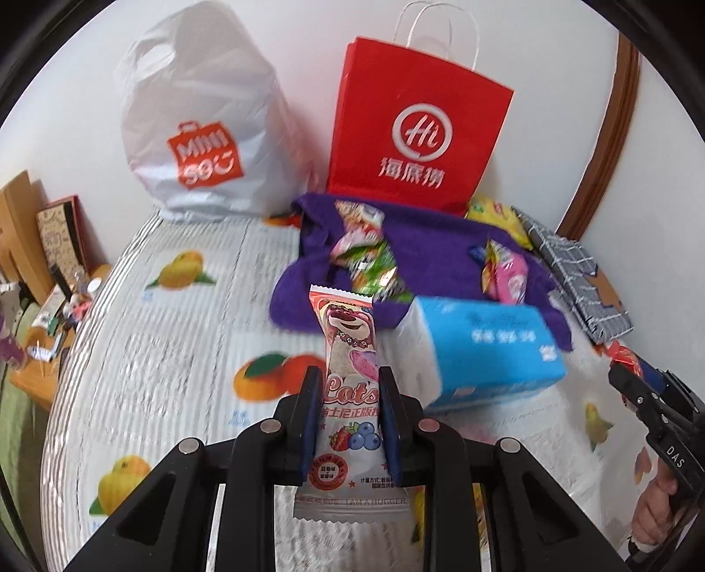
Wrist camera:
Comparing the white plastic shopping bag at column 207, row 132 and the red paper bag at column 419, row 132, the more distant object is the red paper bag.
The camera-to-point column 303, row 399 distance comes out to 0.091 meters.
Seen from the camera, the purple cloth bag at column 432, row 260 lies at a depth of 0.353 meters.
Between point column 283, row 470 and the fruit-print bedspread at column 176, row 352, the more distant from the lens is the fruit-print bedspread at column 176, row 352.
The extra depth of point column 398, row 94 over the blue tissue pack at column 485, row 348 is 0.070 meters.
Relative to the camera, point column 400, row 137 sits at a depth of 0.308 meters.
